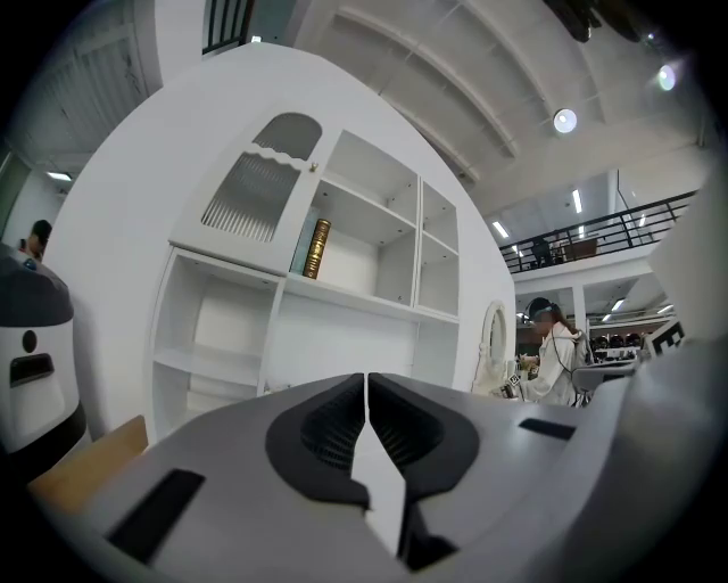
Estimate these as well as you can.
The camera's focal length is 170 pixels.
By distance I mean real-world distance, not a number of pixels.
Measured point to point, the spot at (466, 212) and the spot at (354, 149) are 132.9 cm apart.
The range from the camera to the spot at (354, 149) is 61.2 cm.
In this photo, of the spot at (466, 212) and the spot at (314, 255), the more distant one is the spot at (466, 212).
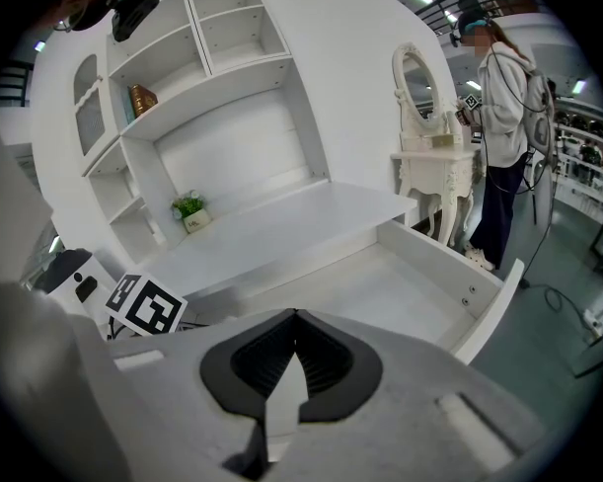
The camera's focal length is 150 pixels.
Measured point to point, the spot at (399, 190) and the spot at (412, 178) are 19.2 cm apart.
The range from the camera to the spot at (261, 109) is 55.9 cm.
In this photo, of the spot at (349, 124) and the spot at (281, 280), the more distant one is the spot at (349, 124).
